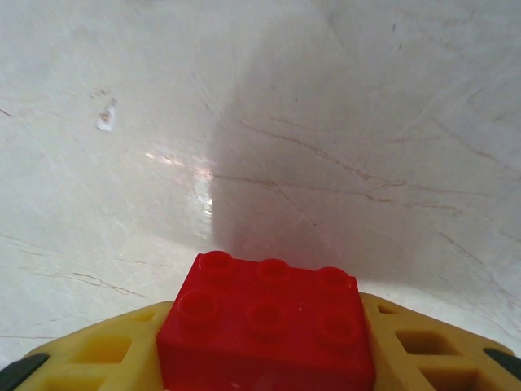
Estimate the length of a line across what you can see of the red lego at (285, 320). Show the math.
True span ≈ 4.8 cm
Endpoints: (165, 320), (364, 320)
Span in pixels = 364 − 165 = 199 px
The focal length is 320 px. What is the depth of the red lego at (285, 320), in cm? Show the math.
Distance = focal length × true span ÷ span in pixels = 320 × 4.8 ÷ 199 = 7.7 cm
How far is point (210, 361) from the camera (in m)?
0.069
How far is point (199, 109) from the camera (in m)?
0.093
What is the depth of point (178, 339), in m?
0.070
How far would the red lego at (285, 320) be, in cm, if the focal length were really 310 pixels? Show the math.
Distance = focal length × true span ÷ span in pixels = 310 × 4.8 ÷ 199 = 7.5 cm
